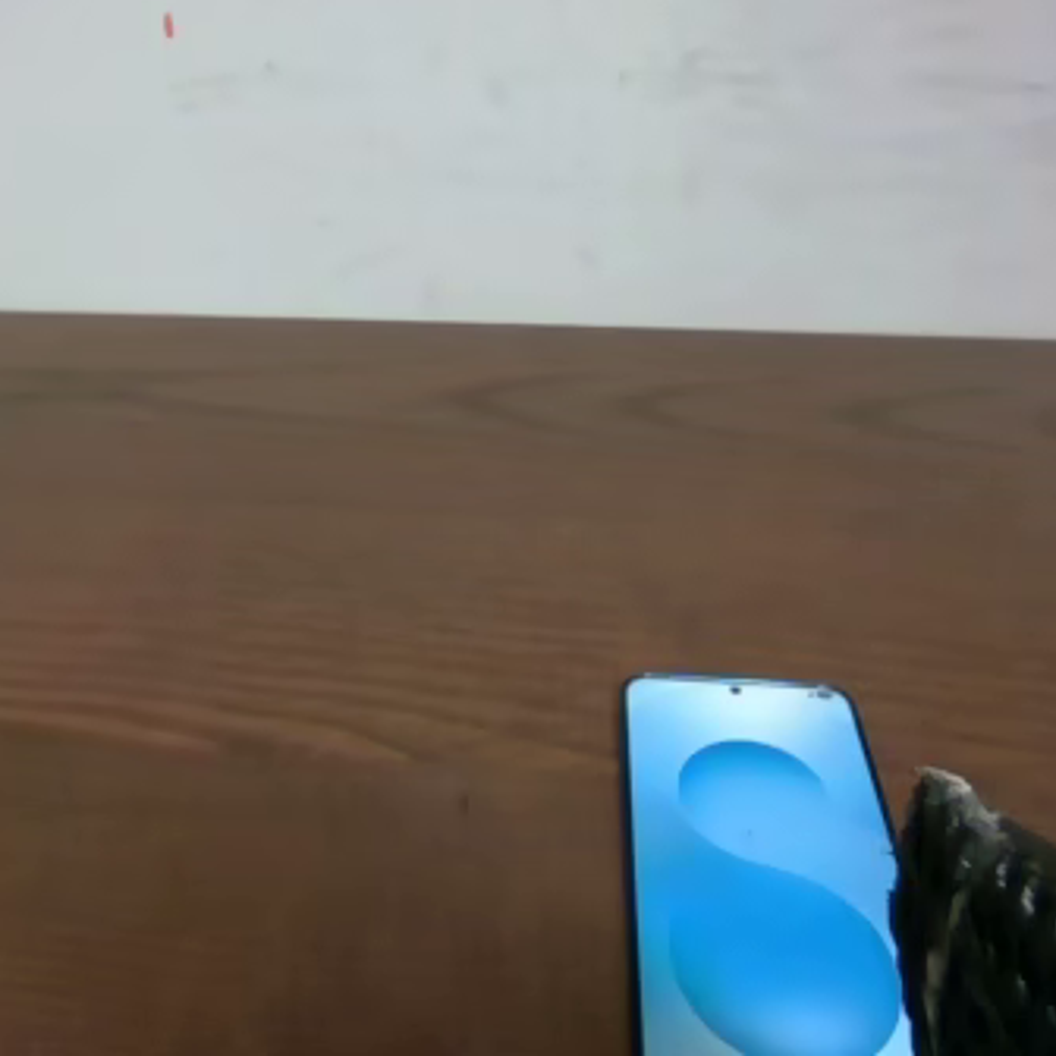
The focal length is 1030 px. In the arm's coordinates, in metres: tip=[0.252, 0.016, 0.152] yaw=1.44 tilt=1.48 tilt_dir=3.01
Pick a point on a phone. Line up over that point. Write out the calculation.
Phone: at (755, 806)
Going straight down, the gripper lands: below the picture
Error right in the picture ≈ 0.093 m
Error up in the picture ≈ 0.140 m
Picture right, in the arm's axes = (cos(yaw), sin(yaw)) = (cos(1.44), sin(1.44)) = (0.130, 0.991)
Picture up, in the arm's axes = (-sin(yaw), cos(yaw)) = (-0.991, 0.130)
Move = error right * picture right + error up * picture up = 0.093 * (0.130, 0.991) + 0.140 * (-0.991, 0.130) = (-0.127, 0.110) m
Goal = tip + move = (0.252, 0.016) + (-0.127, 0.110) = (0.125, 0.126) m
Length of the move = sqrt((-0.127)^2 + 0.110^2) = 0.168 m
Lined up before moving (within 0.02 m)? 0.168 >= 0.02, so no
